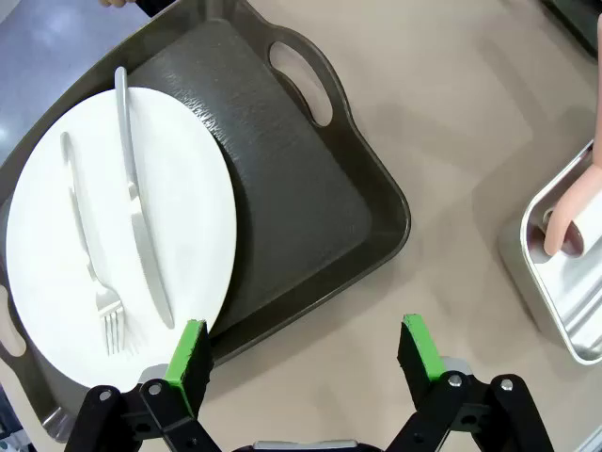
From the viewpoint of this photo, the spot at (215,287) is 22.7 centimeters away.
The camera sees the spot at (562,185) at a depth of 20.7 centimeters.
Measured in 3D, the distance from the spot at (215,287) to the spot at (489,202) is 20.9 centimeters.
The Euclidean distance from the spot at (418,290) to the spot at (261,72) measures 21.0 centimeters.
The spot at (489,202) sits 23.0 centimeters from the camera.
